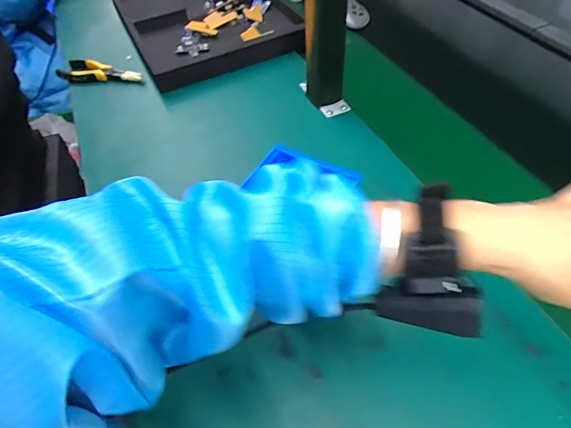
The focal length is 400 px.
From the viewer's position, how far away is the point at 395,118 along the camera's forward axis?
780 mm

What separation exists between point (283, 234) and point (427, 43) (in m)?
0.88

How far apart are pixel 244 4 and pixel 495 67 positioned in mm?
669

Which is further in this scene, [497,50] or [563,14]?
[563,14]

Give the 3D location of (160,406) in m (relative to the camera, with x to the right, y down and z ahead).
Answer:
(-0.110, 0.169, 0.350)

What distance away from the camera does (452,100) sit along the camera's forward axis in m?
1.09

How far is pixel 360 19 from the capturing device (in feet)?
2.55

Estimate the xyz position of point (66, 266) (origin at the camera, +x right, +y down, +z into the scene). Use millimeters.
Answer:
(-117, 28, 212)

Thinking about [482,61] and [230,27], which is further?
[482,61]

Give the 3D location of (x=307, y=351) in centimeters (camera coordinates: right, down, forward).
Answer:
(2.0, 12.9, 37.1)

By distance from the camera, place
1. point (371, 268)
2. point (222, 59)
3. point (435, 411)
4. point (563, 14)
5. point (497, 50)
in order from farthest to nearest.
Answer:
point (563, 14), point (497, 50), point (222, 59), point (435, 411), point (371, 268)

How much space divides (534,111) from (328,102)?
815mm

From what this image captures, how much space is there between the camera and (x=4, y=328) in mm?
173

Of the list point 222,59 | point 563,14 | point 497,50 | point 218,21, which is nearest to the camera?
point 222,59

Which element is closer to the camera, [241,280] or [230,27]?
[241,280]

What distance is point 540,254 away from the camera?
22.6 centimetres

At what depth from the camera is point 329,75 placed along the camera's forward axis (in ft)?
1.90

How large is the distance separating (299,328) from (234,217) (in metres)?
0.16

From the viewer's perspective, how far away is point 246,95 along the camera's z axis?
63.8 cm

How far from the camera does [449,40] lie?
37.16 inches

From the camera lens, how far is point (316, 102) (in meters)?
0.60

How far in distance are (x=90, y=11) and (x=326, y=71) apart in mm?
555

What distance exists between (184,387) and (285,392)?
0.09 meters
